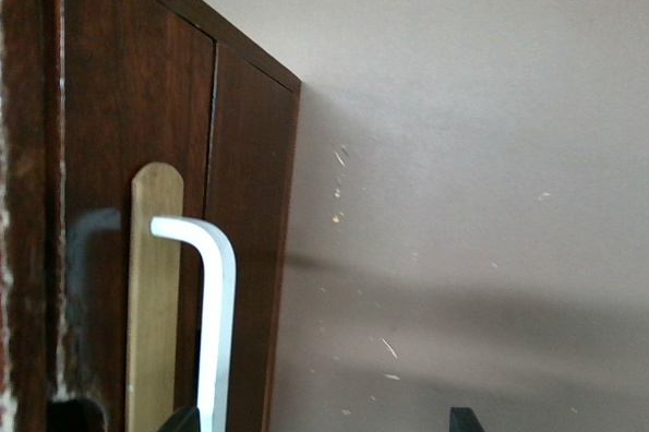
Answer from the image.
required lateral move for the handle:
left
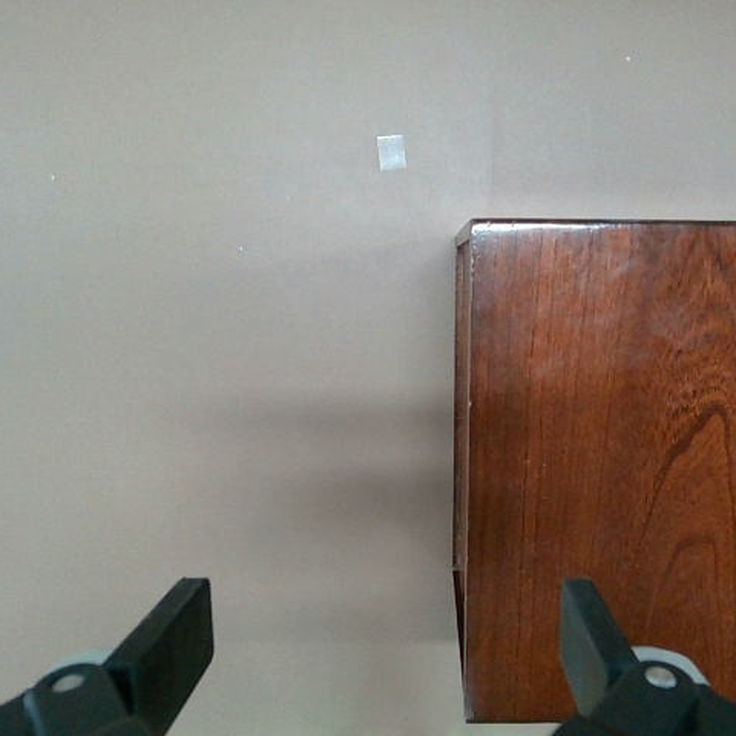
required lateral move for the block:
right
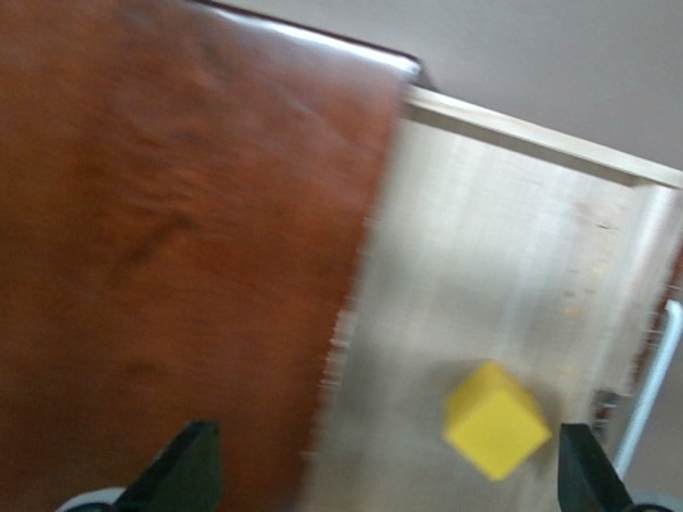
required lateral move for the yellow block:
right
